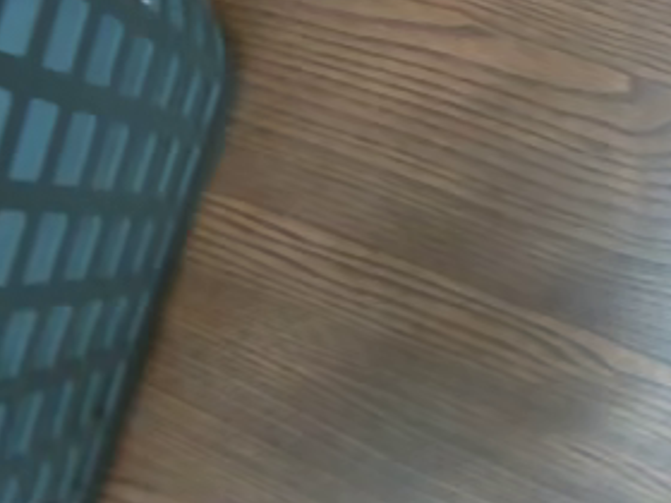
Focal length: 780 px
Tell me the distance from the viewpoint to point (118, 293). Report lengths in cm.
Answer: 37.5
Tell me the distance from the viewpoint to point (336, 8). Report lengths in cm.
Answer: 41.1
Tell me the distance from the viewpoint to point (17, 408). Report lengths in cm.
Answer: 32.5
